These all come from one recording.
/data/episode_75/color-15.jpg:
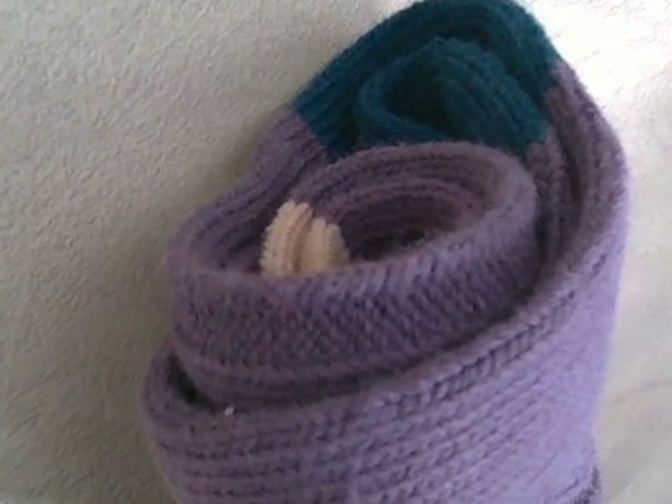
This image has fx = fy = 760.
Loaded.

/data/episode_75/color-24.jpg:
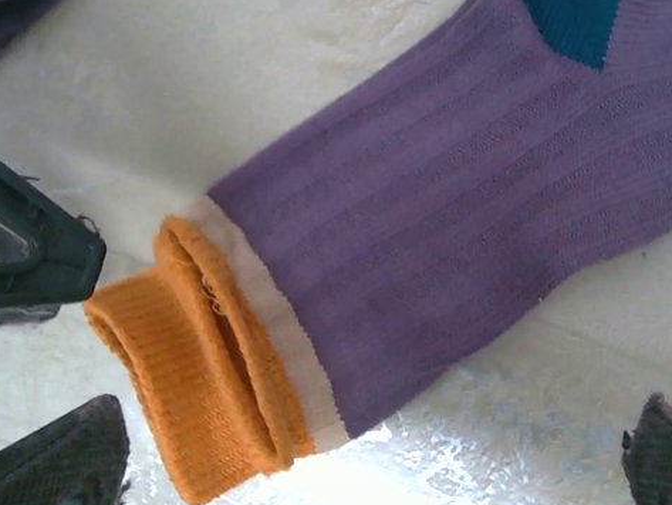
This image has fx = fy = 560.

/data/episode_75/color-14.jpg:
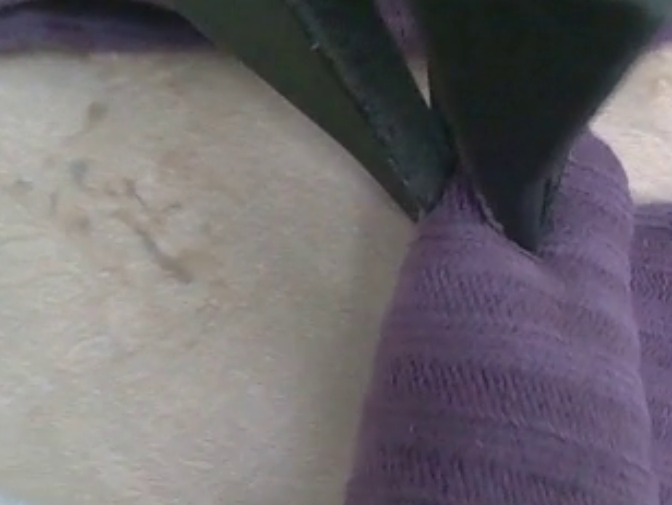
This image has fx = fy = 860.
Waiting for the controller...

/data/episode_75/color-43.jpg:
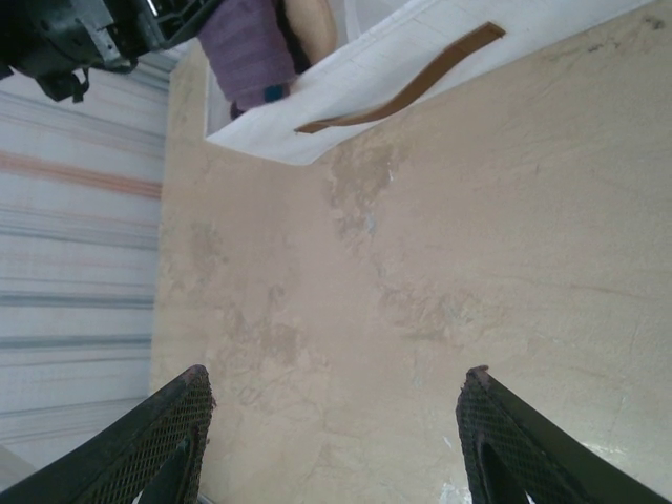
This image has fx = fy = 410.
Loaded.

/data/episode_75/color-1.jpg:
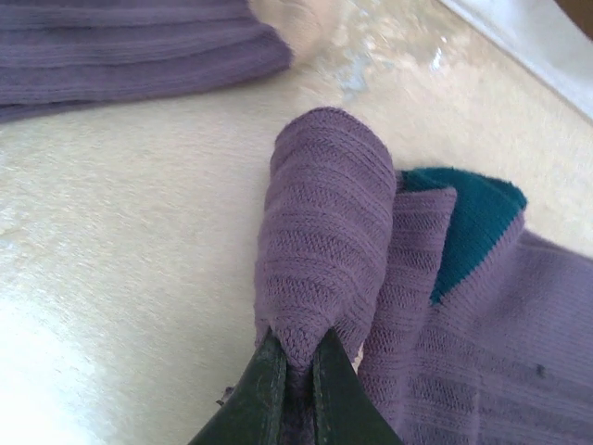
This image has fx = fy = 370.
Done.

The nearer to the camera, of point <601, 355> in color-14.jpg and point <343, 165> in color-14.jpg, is point <601, 355> in color-14.jpg.
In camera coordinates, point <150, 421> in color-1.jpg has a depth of 10.5 cm.
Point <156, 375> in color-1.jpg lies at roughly 10.8 cm from the camera.
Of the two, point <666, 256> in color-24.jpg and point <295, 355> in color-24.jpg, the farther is point <295, 355> in color-24.jpg.
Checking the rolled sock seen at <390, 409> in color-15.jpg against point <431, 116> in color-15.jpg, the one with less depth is the rolled sock seen at <390, 409> in color-15.jpg.
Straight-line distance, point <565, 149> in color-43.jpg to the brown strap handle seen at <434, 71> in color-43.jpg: 9.3 cm.
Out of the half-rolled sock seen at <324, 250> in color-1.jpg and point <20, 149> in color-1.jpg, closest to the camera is the half-rolled sock seen at <324, 250> in color-1.jpg.
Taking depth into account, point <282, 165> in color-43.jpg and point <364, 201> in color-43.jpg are 14.4 cm apart.
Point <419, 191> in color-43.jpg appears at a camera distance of 31.5 cm.
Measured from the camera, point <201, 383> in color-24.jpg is 17.5 cm away.
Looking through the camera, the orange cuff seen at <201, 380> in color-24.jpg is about 17.5 cm away.
